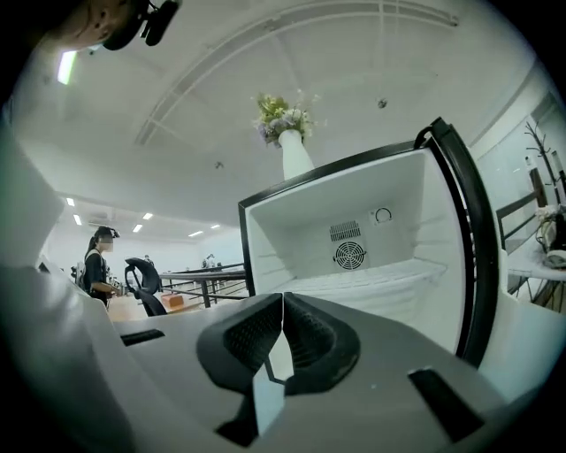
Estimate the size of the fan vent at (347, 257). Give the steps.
Real size ≈ 7.7 cm
Edge pixels: (340, 265), (359, 246)
Size in the image = √((359 − 340)² + (265 − 246)²) = 27 px
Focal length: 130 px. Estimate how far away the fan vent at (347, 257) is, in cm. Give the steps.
Distance from the camera = focal length × real size / size in the image = 130 × 7.7 / 27 = 37.1 cm
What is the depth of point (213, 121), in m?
1.824
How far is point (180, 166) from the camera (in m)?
2.152
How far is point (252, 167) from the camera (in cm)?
300.5
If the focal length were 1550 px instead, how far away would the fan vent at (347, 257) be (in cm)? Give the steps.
Distance from the camera = focal length × real size / size in the image = 1550 × 7.7 / 27 = 442.0 cm
